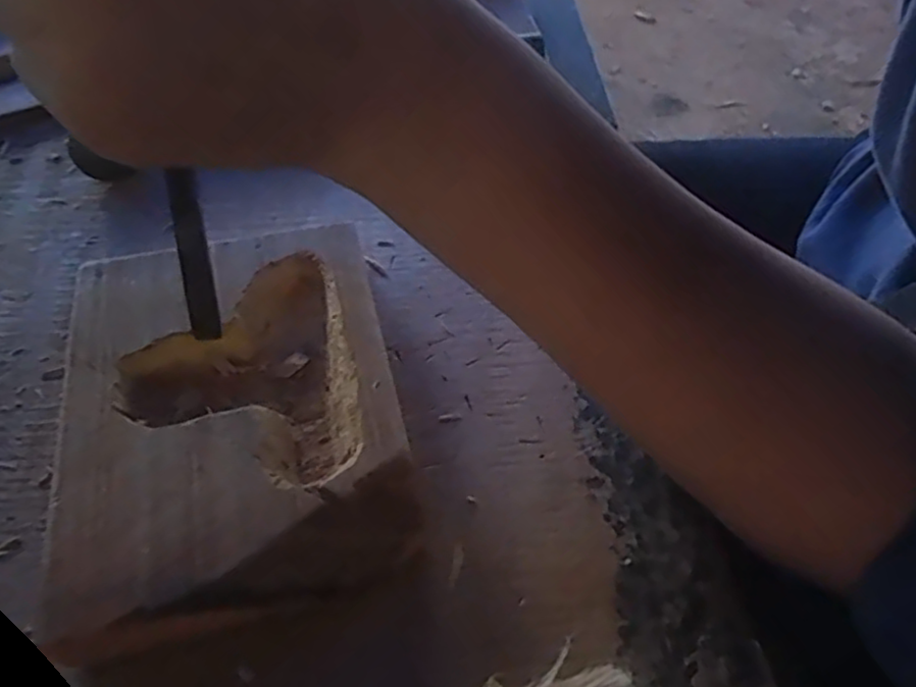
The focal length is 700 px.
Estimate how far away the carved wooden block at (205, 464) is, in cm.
23.7
